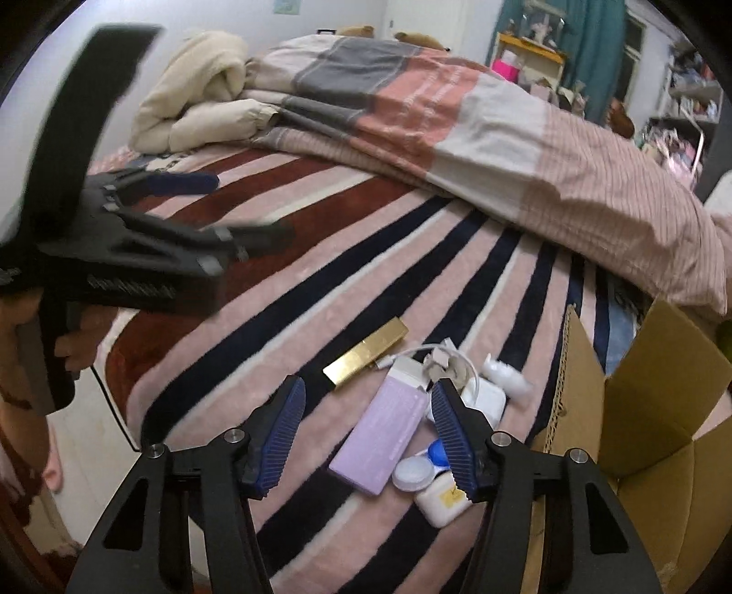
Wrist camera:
Prompt: is the small white bottle at (x=506, y=376) further away than 11 cm from cam
Response: Yes.

Prompt: Give a pixel on a gold bar, and its distance along the optical axis in centimeters.
Response: (x=366, y=360), 23.2 cm

Prompt: Estimate the distance from the camera to the spot at pixel (x=465, y=440). Measure in centimeters.
Response: 7.6 cm.

Prompt: Give the pixel coordinates of a white flat case.
Response: (x=443, y=499)

